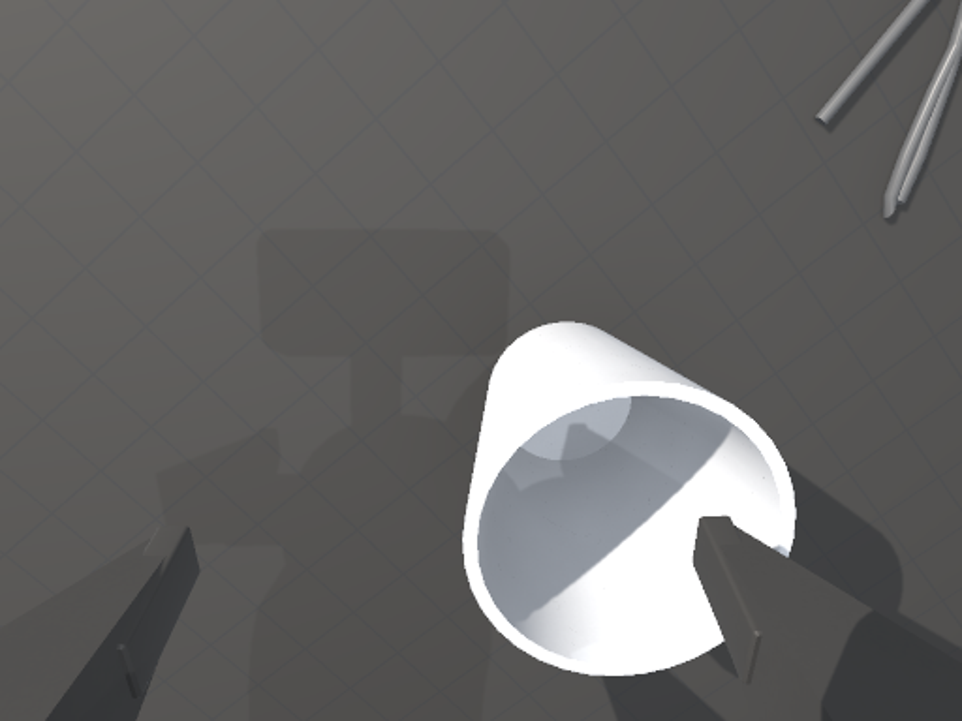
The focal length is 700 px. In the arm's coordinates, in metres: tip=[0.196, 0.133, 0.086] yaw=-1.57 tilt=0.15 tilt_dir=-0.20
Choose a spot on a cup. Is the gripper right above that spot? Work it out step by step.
Cup: at (609, 502)
Going straight down, the gripper lands at: (445, 364)
Offset right in the image ~ 0.047 m
Offset up in the image ~ -0.035 m
Image right, in the arm's axes = (cos(yaw), sin(yaw)) = (cos(-1.57), sin(-1.57)) = (0.001, -1.000)
Image up, in the arm's axes = (-sin(yaw), cos(yaw)) = (1.000, 0.001)
Move = offset right * image right + offset up * image up = 0.047 * (0.001, -1.000) + (-0.035) * (1.000, 0.001) = (-0.035, -0.047) m
Goal = tip + move = (0.196, 0.133) + (-0.035, -0.047) = (0.161, 0.086) m
Distance to move = sqrt((-0.035)**2 + (-0.047)**2) = 0.059 m
Lined up (within 0.02 m)? 0.059 >= 0.02, so no
